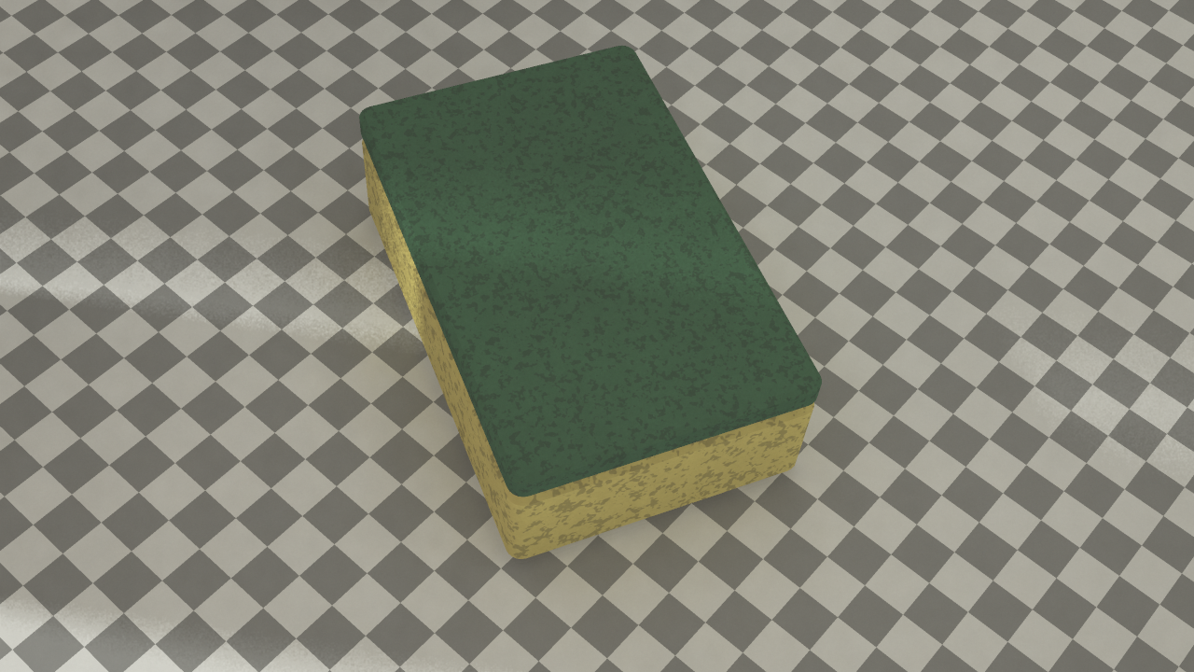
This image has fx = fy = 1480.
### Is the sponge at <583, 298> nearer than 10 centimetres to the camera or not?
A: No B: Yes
A

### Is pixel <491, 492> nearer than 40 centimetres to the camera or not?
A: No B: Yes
B

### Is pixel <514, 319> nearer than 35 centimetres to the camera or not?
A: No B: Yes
B

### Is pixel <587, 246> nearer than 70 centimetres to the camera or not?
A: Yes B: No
A

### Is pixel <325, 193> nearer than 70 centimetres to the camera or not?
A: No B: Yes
B

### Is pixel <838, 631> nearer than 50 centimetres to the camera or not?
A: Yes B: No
A

